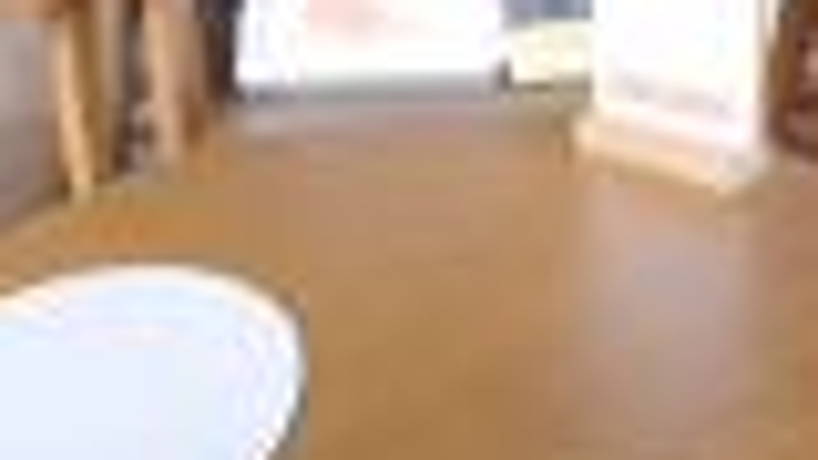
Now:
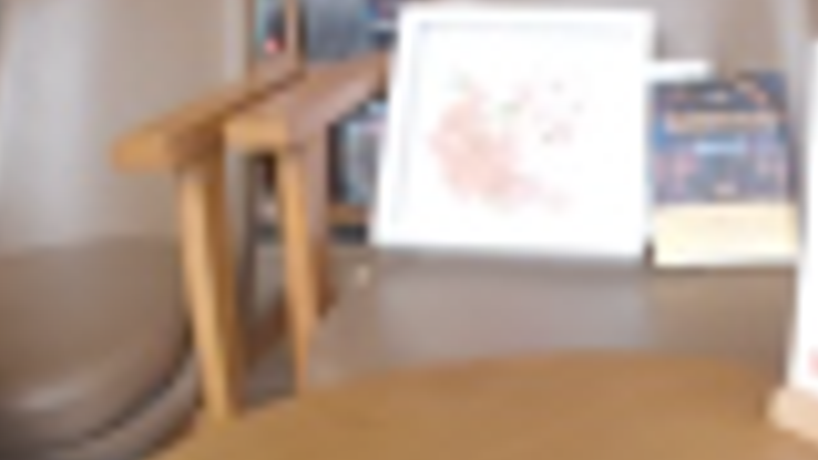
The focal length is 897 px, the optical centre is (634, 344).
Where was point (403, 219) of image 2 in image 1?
[267, 58]
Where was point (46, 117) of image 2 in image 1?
out of view
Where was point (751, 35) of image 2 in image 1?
out of view
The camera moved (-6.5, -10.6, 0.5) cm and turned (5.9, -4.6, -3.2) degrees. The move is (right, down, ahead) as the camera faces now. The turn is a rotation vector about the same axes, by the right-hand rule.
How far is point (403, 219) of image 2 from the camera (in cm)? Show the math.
In image 1: (267, 58)
Lens distortion: too large to triangulate
Estimated depth ≈ 97.9 cm
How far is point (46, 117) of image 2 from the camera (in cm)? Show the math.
In image 1: out of view, so can't triangulate
Estimated depth ≈ 103.7 cm
